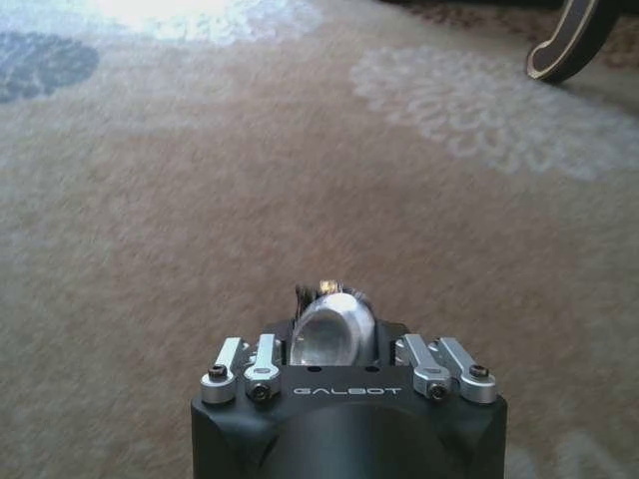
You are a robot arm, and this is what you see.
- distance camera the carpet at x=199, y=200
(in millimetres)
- 358 mm
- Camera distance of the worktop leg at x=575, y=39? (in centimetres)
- 60.7 cm
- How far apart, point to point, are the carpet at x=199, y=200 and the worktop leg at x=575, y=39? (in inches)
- 25.2 in
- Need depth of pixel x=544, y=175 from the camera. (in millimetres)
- 454 mm
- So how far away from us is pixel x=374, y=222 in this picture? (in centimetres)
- 36.1 cm
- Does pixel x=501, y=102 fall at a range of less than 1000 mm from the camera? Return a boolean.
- True
